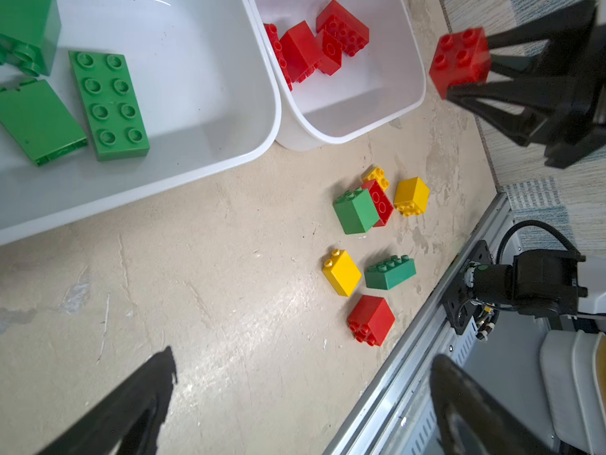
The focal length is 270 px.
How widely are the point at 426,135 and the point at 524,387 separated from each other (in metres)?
0.568

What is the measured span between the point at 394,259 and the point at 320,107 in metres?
0.203

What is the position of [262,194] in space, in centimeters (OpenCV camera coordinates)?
(-4.1, -3.2, 27.0)

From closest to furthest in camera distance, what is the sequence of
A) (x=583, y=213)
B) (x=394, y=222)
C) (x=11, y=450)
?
(x=11, y=450) < (x=394, y=222) < (x=583, y=213)

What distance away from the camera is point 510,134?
0.745ft

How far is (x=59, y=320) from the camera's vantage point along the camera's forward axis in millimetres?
176

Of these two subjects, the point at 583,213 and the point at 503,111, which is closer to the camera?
the point at 503,111

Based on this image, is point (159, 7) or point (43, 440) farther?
point (159, 7)

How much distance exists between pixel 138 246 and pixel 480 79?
0.292m

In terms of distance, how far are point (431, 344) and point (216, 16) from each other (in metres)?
0.469

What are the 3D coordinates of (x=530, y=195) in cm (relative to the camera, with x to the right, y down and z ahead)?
(53.8, -7.1, 63.5)

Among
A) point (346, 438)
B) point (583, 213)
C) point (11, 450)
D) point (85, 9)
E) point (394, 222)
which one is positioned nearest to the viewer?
point (11, 450)

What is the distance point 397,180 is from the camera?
16.08 inches

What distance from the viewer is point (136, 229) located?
0.204 m

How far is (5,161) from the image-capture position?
16.3 cm

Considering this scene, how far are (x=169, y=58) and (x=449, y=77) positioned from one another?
0.232m

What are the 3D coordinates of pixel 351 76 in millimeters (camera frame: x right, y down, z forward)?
(66, -193, 360)

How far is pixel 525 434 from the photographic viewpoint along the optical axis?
0.208ft

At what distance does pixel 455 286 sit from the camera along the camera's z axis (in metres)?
0.459

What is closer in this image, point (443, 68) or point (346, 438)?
point (443, 68)

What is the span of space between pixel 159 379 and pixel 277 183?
216 millimetres

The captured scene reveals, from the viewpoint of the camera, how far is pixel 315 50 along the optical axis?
0.281 metres

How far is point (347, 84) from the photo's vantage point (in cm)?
35.3
